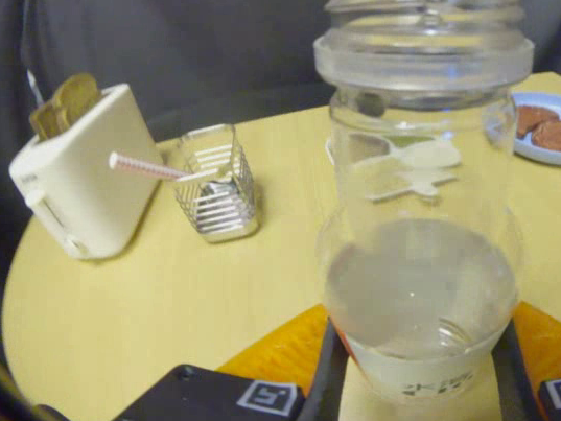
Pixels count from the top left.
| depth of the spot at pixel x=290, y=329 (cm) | 13 |
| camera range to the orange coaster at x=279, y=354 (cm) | 11 |
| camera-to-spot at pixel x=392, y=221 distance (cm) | 8 |
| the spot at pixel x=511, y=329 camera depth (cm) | 10 |
